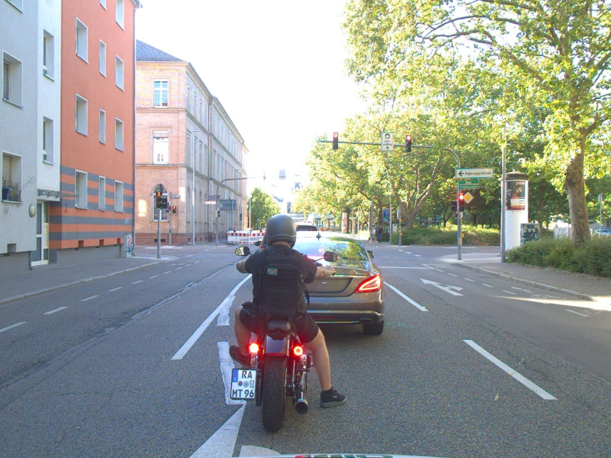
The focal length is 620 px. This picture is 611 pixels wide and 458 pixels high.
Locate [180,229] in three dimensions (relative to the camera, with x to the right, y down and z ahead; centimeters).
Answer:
(-975, 2, 4819)

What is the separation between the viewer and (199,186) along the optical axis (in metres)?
55.1

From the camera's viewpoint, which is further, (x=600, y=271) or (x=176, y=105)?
(x=176, y=105)

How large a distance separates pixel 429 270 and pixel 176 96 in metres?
31.2

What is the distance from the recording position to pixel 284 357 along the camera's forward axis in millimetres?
4262

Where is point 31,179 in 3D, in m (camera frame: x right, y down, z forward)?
(-8.55, -1.47, 19.30)

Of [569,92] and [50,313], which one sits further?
[569,92]

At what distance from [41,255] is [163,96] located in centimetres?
3568

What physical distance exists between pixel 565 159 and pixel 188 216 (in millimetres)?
33300

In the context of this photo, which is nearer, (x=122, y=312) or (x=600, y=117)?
(x=122, y=312)

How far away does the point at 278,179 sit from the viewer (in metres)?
51.8

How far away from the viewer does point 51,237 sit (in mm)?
21937

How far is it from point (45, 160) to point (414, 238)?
125 ft

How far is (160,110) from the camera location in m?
48.1

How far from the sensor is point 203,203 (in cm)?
5740

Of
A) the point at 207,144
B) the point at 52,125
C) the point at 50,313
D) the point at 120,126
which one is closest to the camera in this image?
the point at 50,313

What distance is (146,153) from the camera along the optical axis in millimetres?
48219

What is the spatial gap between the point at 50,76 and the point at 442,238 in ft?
124

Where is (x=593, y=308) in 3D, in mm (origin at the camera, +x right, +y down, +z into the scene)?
(5814, 1540, 12392)

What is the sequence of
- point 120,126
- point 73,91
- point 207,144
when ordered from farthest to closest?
point 207,144, point 120,126, point 73,91

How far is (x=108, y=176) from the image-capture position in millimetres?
27176

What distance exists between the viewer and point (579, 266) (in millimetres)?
19798

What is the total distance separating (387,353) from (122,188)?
79.9 feet
